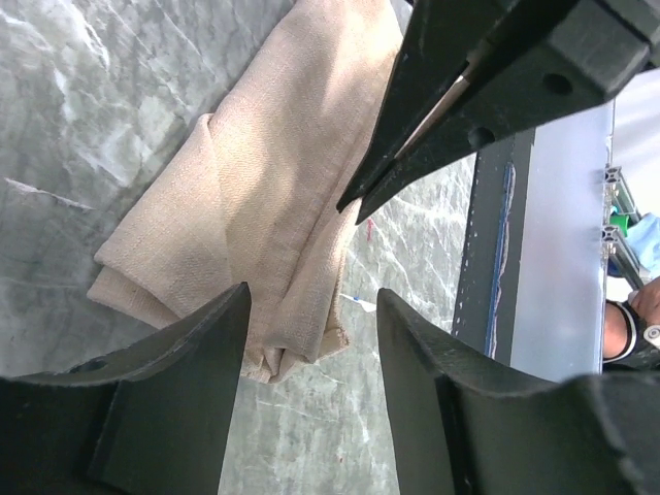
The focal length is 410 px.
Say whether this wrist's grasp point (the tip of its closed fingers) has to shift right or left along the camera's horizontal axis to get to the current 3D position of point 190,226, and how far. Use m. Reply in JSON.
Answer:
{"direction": "left", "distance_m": 0.049}

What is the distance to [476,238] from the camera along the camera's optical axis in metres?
0.380

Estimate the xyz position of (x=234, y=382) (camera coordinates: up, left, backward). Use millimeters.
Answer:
(-43, 30, -130)

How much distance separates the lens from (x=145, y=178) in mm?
168

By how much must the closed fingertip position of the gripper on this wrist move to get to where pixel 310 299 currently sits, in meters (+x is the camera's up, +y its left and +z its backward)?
(-0.002, 0.001, -0.015)

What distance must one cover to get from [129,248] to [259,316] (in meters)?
0.072

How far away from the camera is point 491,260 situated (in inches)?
15.70

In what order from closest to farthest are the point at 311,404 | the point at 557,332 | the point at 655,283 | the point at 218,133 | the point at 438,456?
the point at 438,456 → the point at 218,133 → the point at 311,404 → the point at 557,332 → the point at 655,283

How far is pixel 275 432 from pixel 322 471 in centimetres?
4.8

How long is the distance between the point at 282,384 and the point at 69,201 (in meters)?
0.134

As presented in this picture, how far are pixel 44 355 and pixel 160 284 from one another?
0.047 metres

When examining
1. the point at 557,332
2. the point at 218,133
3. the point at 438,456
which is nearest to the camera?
the point at 438,456

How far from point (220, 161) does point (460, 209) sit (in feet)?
0.802

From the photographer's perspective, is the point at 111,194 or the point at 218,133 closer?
the point at 111,194

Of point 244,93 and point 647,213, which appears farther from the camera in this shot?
point 647,213

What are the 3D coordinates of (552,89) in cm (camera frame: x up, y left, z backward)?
(3.9, -5.4, -9.6)

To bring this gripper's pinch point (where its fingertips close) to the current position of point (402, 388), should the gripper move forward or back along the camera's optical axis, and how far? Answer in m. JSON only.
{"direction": "back", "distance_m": 0.048}

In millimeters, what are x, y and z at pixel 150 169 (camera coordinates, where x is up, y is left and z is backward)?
(34, 75, -169)

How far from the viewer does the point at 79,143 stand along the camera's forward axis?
0.151 m

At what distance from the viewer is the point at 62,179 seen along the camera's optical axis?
14.7cm

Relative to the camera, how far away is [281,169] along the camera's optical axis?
21.0 centimetres

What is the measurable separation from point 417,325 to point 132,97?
0.476ft

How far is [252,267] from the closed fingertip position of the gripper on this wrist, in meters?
0.059

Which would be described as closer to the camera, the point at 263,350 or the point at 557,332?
the point at 263,350

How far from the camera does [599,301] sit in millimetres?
716

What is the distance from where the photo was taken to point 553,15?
9.0 cm

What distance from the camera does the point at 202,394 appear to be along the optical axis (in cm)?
9.9
